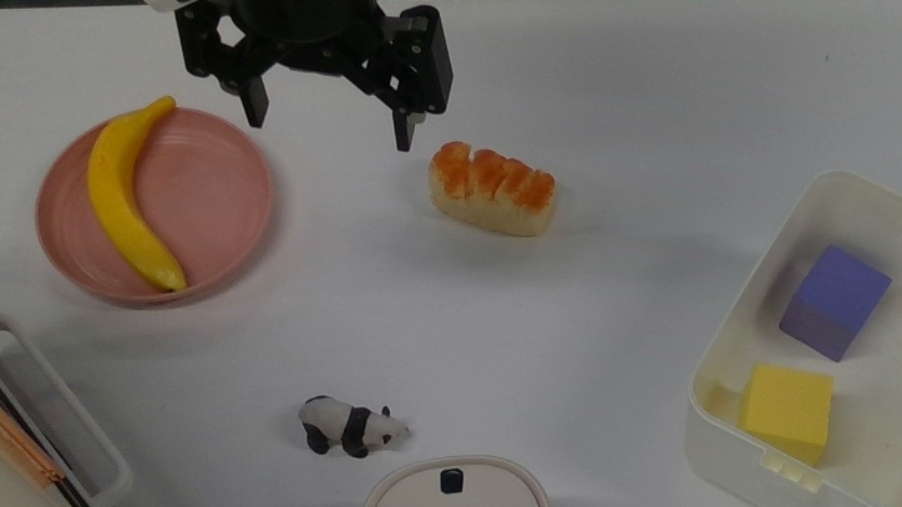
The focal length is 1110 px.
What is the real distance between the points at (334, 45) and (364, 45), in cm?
1.7
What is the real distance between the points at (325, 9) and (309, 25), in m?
0.013
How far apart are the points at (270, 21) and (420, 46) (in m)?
0.080
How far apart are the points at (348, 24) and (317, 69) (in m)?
0.060
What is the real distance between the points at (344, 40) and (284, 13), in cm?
5.4
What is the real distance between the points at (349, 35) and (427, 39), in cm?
4.2
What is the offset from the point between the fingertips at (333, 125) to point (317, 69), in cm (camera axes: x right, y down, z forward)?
0.5, -1.6, -6.4
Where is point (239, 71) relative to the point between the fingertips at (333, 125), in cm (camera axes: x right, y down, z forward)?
-4.2, -1.7, -5.3
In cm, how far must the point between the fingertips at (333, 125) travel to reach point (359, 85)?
7.2
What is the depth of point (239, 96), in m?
0.675
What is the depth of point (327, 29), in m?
0.575
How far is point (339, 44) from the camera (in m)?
0.611
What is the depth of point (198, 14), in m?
0.606
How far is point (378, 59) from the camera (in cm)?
64.1
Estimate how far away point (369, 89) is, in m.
0.634
